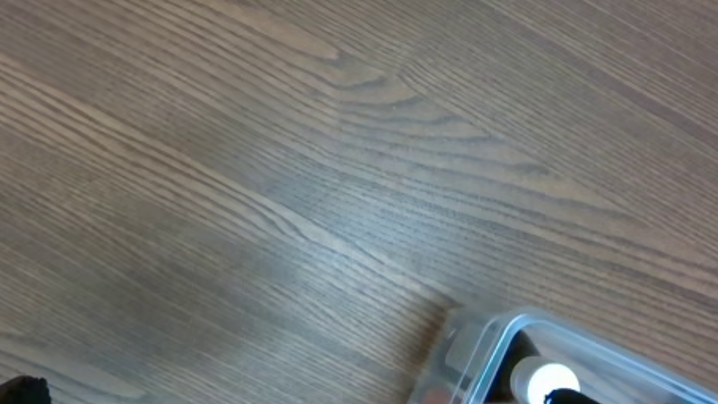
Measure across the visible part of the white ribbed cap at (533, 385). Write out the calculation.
Physical size: about 3.1 cm
Opposite edges: (516, 397), (565, 365)
Size in the image = sqrt((565 - 516)^2 + (397 - 365)^2) = 59 px
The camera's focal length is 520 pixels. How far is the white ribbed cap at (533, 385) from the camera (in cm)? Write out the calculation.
Depth = focal length * physical size / size in the image = 520 * 3.1 / 59 = 27.3 cm
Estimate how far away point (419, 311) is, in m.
0.385
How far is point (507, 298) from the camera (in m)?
0.393
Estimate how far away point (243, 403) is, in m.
0.368
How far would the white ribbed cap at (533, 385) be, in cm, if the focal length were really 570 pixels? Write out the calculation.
Depth = focal length * physical size / size in the image = 570 * 3.1 / 59 = 29.9 cm
